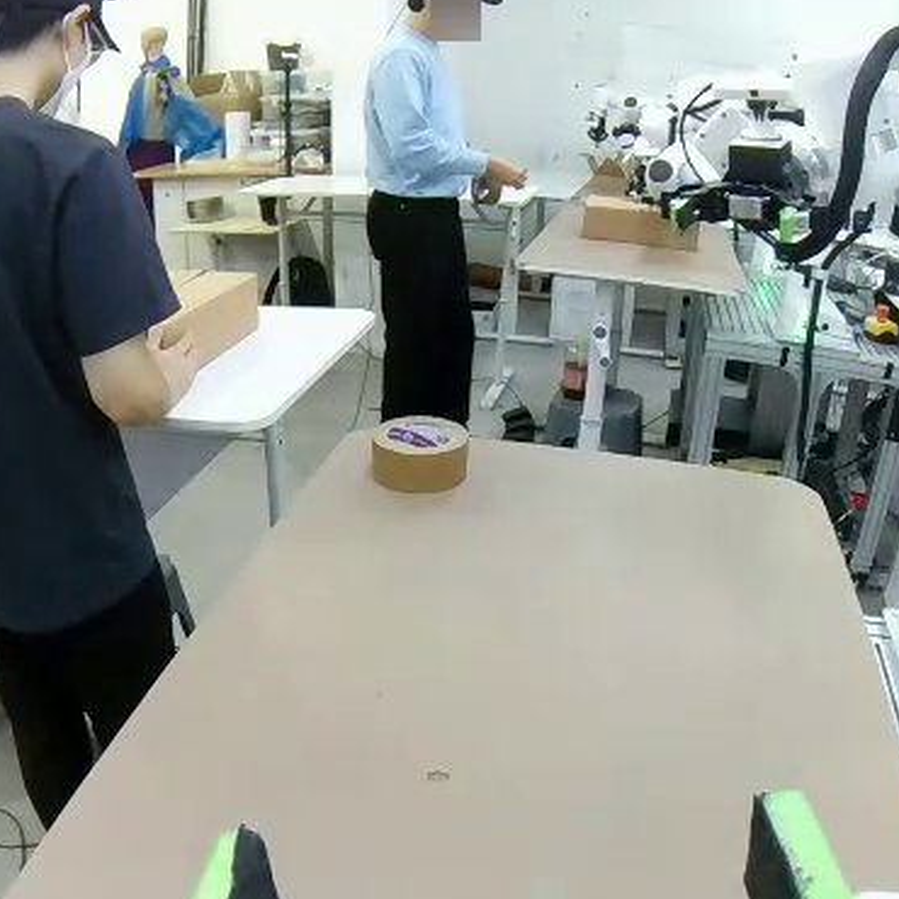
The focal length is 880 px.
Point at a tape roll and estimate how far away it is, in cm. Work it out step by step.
Location: (421, 453)
Edges: (370, 455), (467, 455)
Apparent span = 467 - 370 = 97 px
Actual span ≈ 10.8 cm
Depth = focal length · actual span / apparent span = 880 · 10.8 / 97 = 98.0 cm
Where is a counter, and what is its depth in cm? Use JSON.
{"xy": [528, 715], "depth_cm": 66.3}
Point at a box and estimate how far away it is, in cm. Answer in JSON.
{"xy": [212, 312], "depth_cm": 134.0}
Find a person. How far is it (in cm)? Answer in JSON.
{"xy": [13, 348], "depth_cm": 81.5}
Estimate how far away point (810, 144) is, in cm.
71.9
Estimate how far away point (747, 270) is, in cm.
263.0
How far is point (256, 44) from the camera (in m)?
4.656
